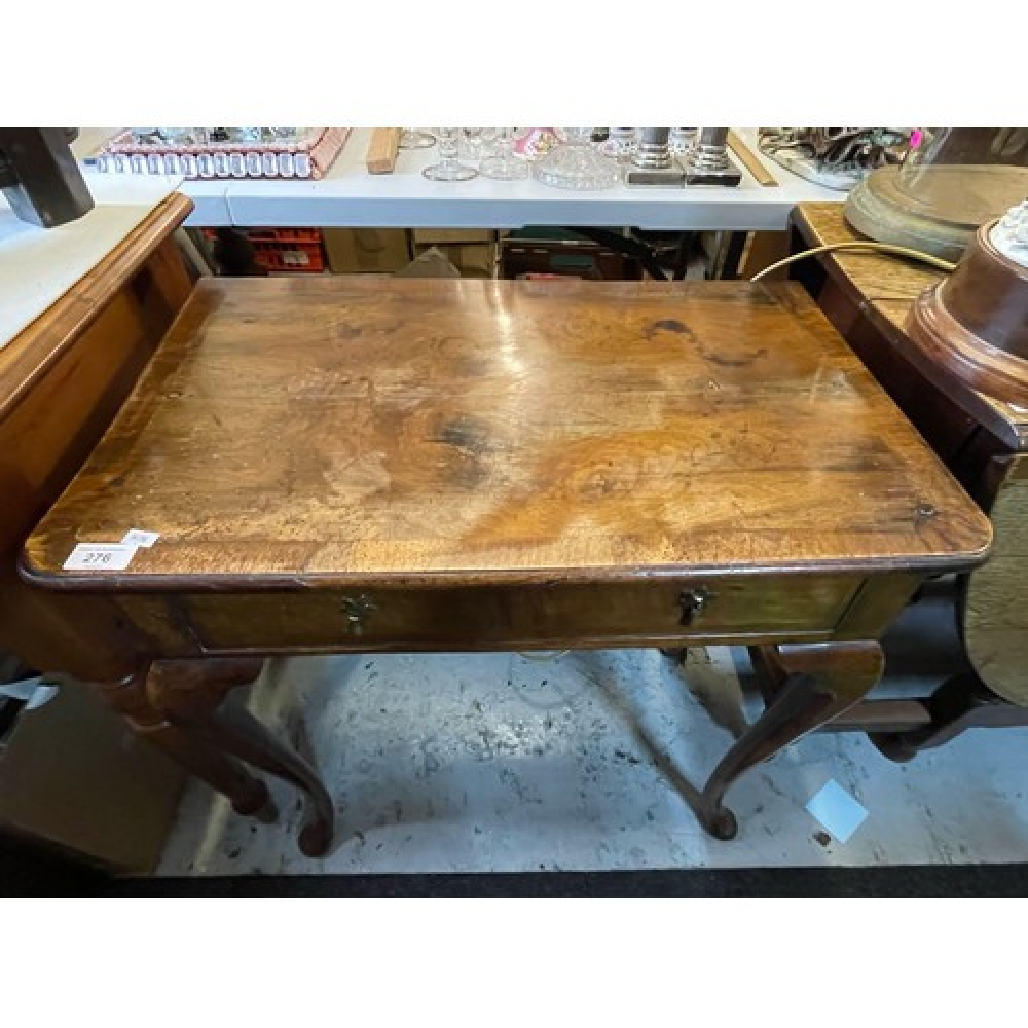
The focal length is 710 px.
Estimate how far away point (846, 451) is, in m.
0.621
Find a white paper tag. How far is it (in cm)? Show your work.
Location: (99, 558)
Edges: (64, 562), (134, 554)
Size in pixels = √((134 - 64)² + (562 - 554)²) = 70 px
Real size ≈ 5.3 cm
Depth = focal length × real size / size in pixels = 710 × 5.3 / 70 = 53.8 cm
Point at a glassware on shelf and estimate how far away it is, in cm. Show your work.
Location: (576, 163)
Edges: (537, 161), (619, 169)
Size in pixels = √((619 - 537)² + (169 - 161)²) = 82 px
Real size ≈ 13.2 cm
Depth = focal length × real size / size in pixels = 710 × 13.2 / 82 = 114.3 cm
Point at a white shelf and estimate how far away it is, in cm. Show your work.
Location: (496, 198)
Edges: (188, 192), (841, 198)
Size in pixels = √((841 - 188)² + (198 - 192)²) = 653 px
Real size ≈ 98.8 cm
Depth = focal length × real size / size in pixels = 710 × 98.8 / 653 = 107.4 cm
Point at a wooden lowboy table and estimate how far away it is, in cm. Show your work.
Location: (498, 500)
Edges: (46, 517), (950, 484)
Size in pixels = √((950 - 46)² + (517 - 484)²) = 905 px
Real size ≈ 79.1 cm
Depth = focal length × real size / size in pixels = 710 × 79.1 / 905 = 62.1 cm
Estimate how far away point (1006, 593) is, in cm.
70.7
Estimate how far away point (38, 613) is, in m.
0.568
